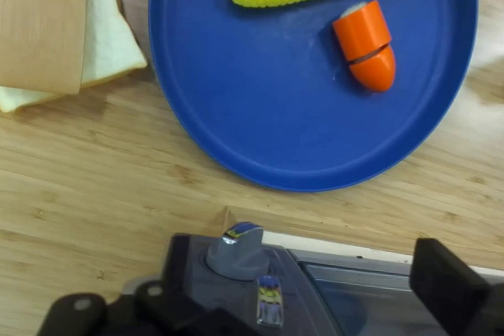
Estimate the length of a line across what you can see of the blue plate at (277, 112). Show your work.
True span ≈ 22.7 cm
Edge pixels: (166, 95), (454, 95)
Span in pixels = 454 - 166 = 288 px
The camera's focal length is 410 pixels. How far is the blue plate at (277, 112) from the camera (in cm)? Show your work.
Distance from the camera = focal length * true span / span in pixels = 410 * 22.7 / 288 = 32.3 cm
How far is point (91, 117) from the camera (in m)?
0.306
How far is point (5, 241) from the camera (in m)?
0.319
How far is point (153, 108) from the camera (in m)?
0.310
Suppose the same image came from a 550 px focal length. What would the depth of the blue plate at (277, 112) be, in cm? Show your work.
Distance from the camera = focal length * true span / span in pixels = 550 * 22.7 / 288 = 43.4 cm
